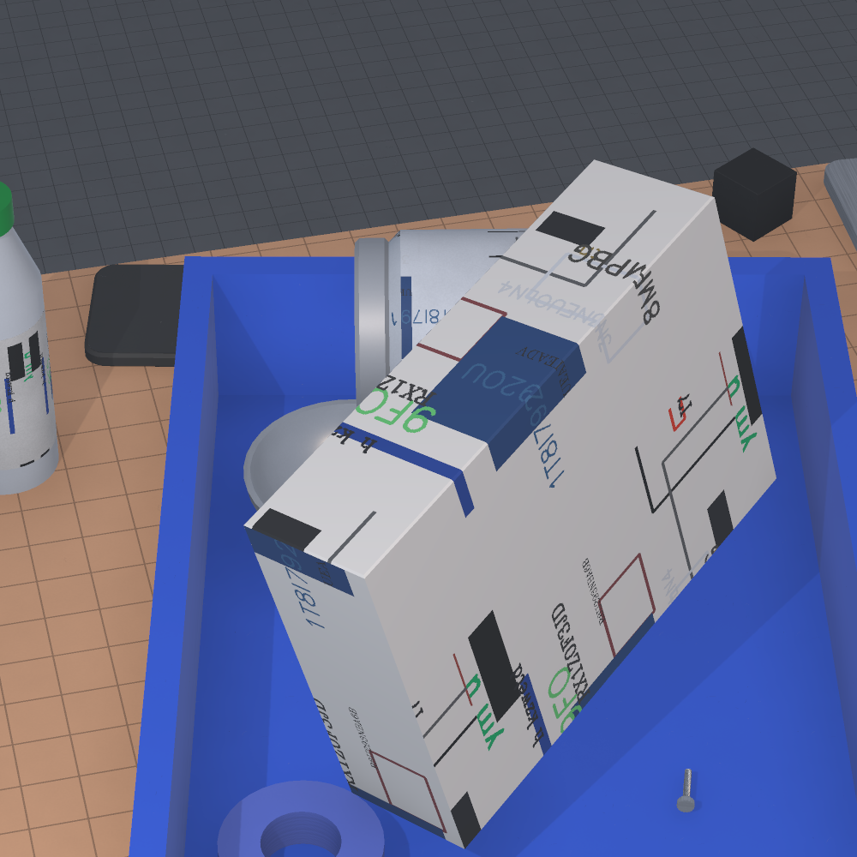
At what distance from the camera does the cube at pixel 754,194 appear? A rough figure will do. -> 148 centimeters.
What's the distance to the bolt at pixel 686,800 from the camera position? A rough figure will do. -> 119 centimeters.
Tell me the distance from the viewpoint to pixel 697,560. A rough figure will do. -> 121 centimeters.
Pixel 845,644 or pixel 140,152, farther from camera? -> Pixel 140,152.
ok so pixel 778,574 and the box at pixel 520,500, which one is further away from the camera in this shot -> Pixel 778,574.
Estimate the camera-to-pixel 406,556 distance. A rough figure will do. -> 105 centimeters.
